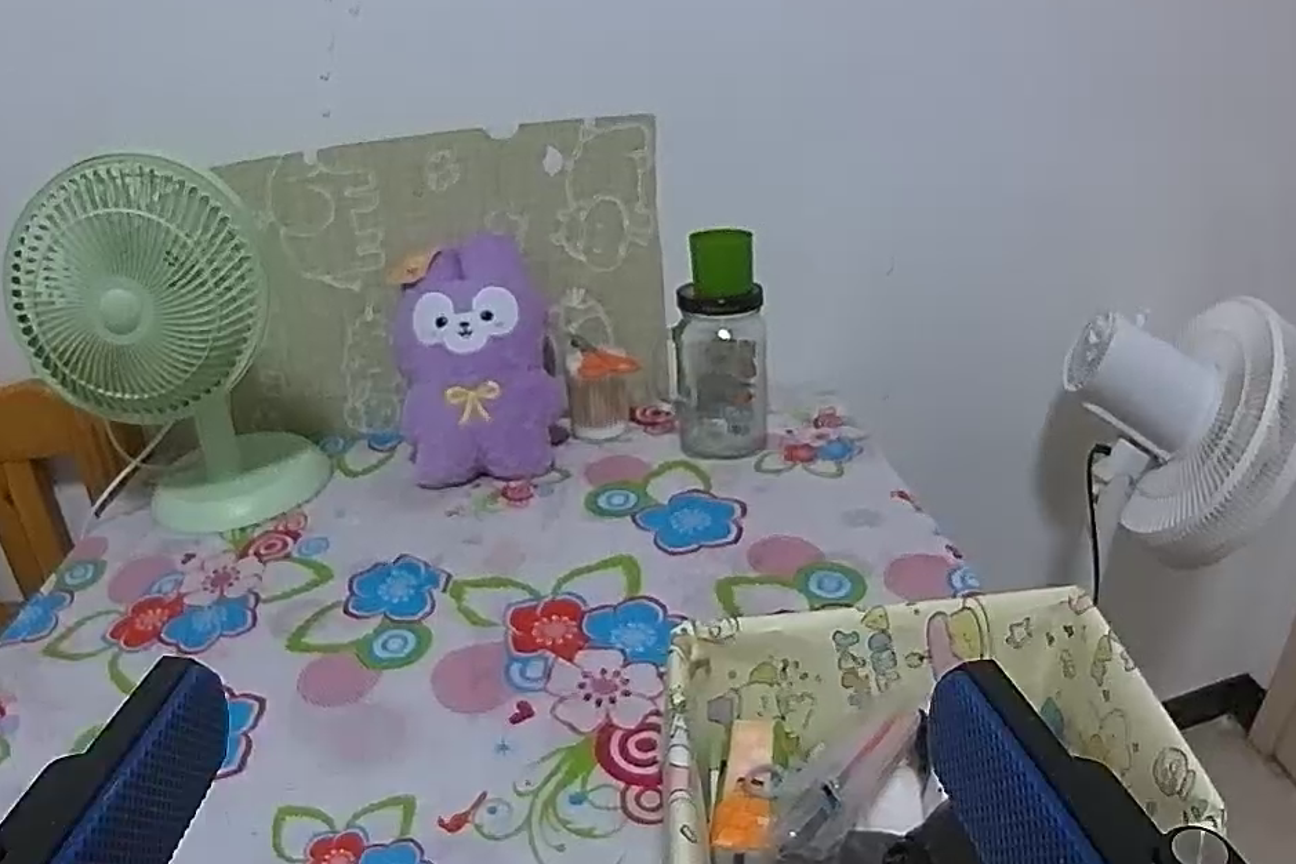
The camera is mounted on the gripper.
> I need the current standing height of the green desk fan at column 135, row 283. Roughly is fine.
It stands 0.30 meters high.
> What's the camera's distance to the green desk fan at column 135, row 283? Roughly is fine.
That's 0.55 meters.
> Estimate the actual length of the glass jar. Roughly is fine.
I'd put the glass jar at 0.14 meters.
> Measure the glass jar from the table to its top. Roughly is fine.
I'd say 0.13 meters.
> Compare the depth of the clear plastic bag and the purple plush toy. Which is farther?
The purple plush toy, I'd say.
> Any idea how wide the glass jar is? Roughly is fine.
0.08 meters wide.
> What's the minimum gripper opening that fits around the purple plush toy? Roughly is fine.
Looks like 0.13 meters.
